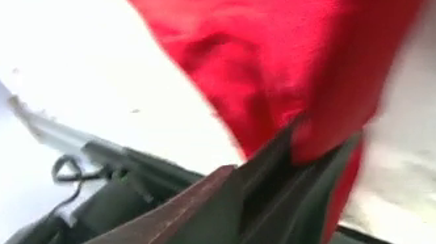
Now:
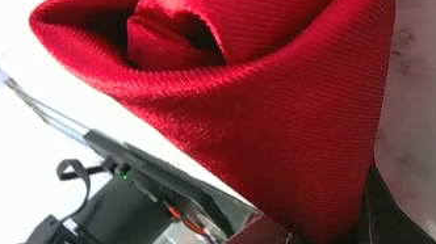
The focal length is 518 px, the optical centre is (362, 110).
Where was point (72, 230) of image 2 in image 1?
[72, 225]
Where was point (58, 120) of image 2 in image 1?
[54, 136]
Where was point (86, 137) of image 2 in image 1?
[84, 148]
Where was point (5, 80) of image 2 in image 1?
[8, 99]
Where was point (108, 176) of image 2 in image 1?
[103, 182]
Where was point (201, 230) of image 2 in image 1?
hidden
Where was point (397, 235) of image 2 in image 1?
on the gripper
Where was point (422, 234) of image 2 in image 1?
on the gripper
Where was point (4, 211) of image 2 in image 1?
out of view
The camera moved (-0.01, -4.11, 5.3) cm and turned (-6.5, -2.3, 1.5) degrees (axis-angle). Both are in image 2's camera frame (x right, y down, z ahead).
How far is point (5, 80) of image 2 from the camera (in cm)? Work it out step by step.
Match in image 1: (8, 99)
Lens distortion: too large to triangulate
Depth ≈ 58.8 cm
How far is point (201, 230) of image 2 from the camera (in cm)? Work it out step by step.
Match in image 1: hidden, so can't triangulate
Depth ≈ 43.1 cm
